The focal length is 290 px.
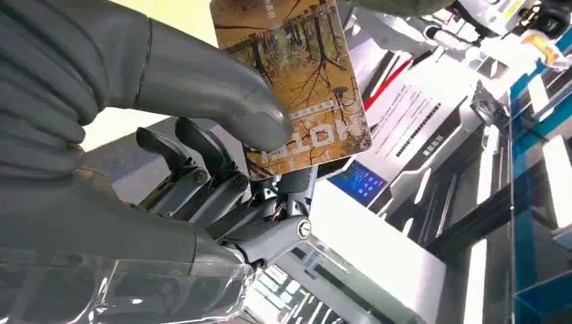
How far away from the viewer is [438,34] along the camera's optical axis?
6.011ft

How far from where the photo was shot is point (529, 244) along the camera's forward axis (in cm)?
244.2

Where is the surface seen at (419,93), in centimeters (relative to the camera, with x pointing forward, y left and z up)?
(592.2, -269.9, 144.1)

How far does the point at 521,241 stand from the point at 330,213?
5.947 ft

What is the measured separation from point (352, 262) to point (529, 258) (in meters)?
1.527

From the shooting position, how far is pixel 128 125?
468 millimetres

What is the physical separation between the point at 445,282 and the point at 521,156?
5.568 ft

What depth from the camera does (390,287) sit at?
3089mm

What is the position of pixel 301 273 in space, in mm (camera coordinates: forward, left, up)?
(3802, -189, -1419)

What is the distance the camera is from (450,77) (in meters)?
5.573

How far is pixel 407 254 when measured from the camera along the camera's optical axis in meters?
3.437

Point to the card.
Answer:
(297, 81)

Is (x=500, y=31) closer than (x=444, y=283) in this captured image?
Yes

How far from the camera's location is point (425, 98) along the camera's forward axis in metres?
5.890

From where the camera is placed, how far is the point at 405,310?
307.2cm

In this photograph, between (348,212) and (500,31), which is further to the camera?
(348,212)

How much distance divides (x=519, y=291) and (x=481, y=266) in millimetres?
771
